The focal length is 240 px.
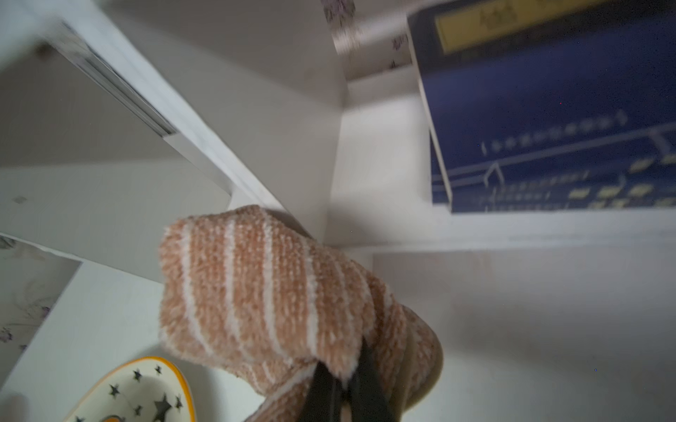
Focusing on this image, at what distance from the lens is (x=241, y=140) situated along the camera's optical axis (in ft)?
0.277

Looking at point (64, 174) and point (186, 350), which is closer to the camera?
point (186, 350)

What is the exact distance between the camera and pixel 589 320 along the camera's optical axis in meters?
0.177

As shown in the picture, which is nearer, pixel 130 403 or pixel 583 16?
pixel 583 16

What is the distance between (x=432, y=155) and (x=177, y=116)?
107 millimetres

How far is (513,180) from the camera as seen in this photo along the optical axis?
0.317 feet

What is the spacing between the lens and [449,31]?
0.144 metres

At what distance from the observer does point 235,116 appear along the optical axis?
0.083m

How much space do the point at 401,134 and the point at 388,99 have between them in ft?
0.122

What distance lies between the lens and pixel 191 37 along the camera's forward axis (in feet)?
0.225

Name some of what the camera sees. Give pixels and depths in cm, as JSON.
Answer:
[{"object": "cloth", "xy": [263, 292], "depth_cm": 7.5}]

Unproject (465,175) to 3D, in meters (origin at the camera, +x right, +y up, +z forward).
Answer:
(0.055, 0.014, 0.104)

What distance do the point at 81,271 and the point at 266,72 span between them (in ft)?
1.831

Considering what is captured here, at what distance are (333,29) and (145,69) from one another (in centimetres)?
44.4

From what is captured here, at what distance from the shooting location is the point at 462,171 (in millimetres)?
105

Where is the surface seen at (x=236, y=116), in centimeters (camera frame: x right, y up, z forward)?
(-3.6, 3.1, 8.3)

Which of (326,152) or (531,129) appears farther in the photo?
(326,152)

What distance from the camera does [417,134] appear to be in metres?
0.153
